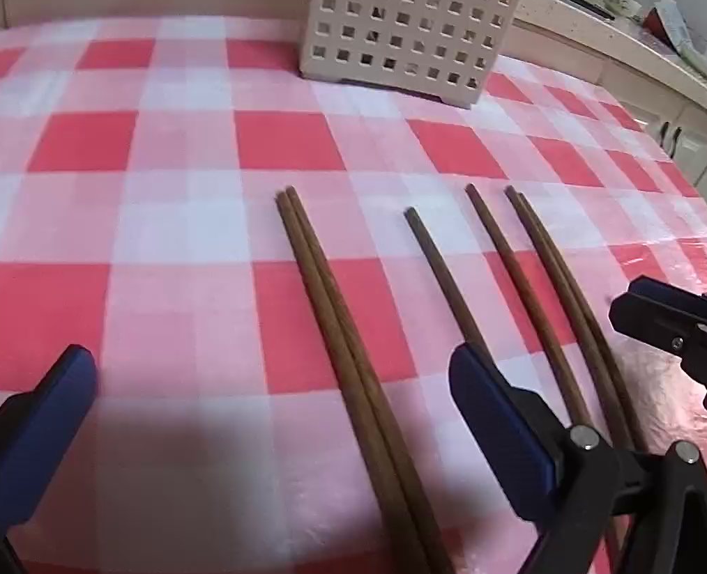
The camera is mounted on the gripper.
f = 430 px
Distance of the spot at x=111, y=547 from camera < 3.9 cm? No.
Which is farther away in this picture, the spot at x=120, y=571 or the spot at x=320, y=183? The spot at x=320, y=183.
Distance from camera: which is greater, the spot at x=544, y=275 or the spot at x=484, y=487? The spot at x=544, y=275.
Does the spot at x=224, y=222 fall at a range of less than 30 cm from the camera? Yes.
